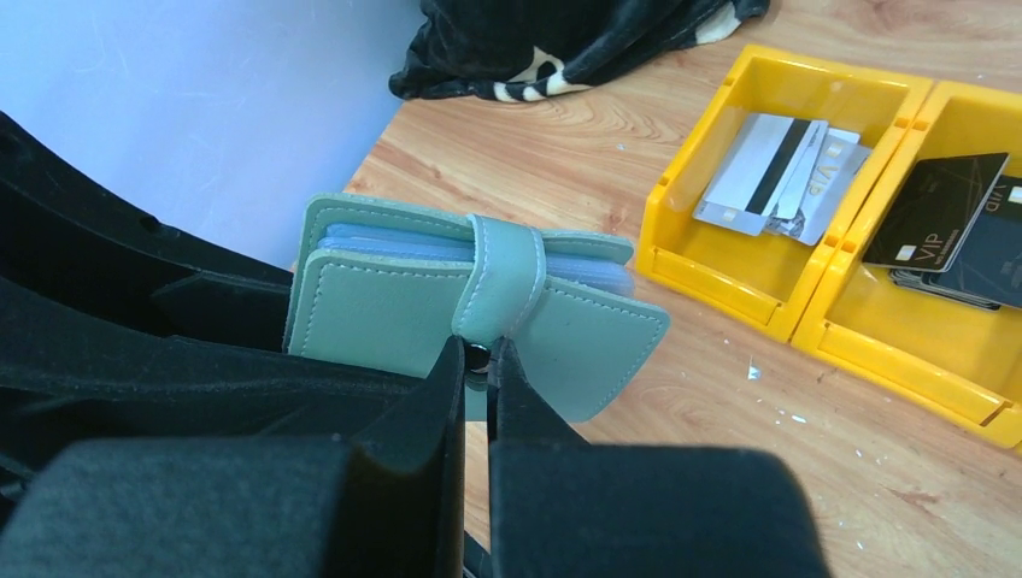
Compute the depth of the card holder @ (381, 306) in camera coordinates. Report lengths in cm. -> It's roughly 13.4 centimetres from the lens.
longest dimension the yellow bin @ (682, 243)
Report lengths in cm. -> That's around 18.2 centimetres.
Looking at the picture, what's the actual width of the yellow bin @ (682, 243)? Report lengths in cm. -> I'd say 11.9 centimetres.
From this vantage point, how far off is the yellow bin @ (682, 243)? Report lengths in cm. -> Depth: 41.9 centimetres.
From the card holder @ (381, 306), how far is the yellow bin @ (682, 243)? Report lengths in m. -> Around 0.337 metres.
